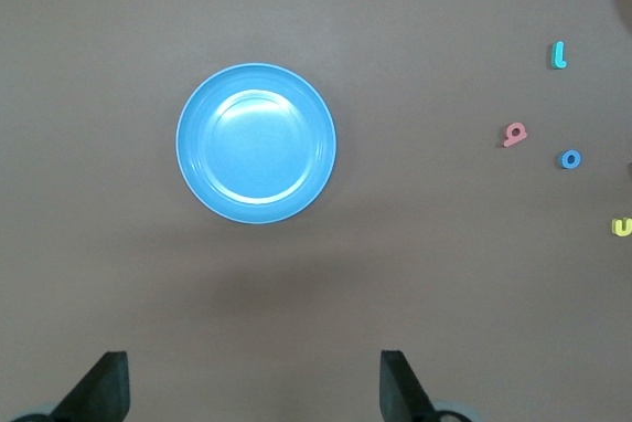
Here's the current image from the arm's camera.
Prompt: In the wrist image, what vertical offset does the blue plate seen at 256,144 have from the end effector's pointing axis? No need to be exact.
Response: Up: 10cm.

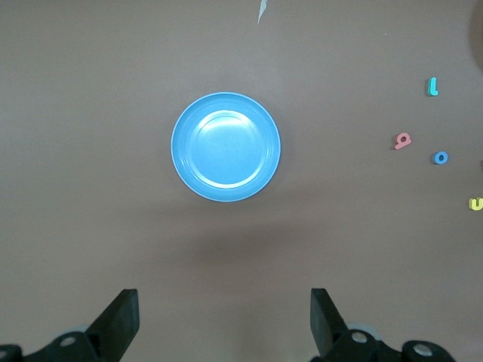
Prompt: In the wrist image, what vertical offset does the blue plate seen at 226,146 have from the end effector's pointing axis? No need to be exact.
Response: Up: 10cm.

